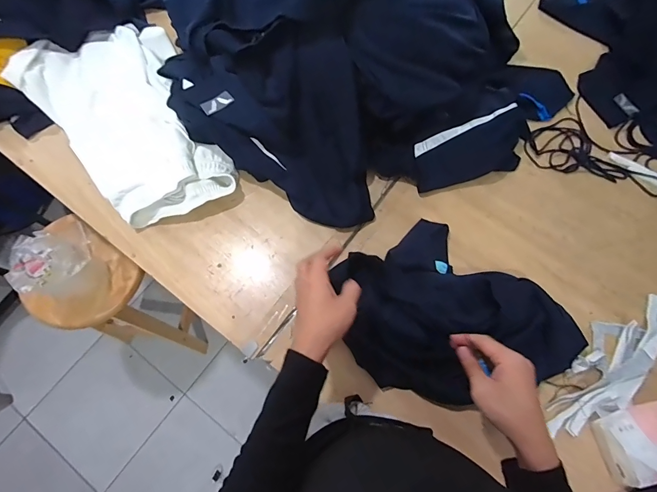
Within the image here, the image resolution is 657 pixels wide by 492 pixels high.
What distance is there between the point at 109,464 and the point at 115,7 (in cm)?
147.6

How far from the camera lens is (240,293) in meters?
0.68

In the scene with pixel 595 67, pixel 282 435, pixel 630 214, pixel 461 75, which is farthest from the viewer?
pixel 595 67

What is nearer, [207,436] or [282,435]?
[282,435]

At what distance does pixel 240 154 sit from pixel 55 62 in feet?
1.60

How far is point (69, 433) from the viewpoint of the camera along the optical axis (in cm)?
140.0

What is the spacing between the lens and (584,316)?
2.164 ft

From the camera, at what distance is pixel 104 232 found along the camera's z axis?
2.383 feet

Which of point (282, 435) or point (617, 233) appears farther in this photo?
point (617, 233)

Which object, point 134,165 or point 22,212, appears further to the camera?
point 22,212

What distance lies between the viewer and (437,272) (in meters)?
0.65

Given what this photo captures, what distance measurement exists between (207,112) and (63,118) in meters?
0.35

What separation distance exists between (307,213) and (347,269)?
147mm

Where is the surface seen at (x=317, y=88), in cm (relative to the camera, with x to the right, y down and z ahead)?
(-1.9, -27.7, 64.5)

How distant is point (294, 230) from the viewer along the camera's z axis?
2.332ft

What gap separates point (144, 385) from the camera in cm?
141.0

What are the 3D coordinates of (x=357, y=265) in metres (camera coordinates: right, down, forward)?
(0.050, 0.035, 0.644)

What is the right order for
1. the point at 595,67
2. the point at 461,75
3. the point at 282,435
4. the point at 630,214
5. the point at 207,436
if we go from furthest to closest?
the point at 207,436 > the point at 595,67 > the point at 630,214 > the point at 461,75 > the point at 282,435

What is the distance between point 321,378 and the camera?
18.60 inches

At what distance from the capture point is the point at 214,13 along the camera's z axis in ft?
2.10

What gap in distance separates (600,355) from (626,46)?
682mm

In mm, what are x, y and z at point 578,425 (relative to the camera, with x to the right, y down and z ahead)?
(408, 292, 594)

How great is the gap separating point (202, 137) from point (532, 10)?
0.87 metres
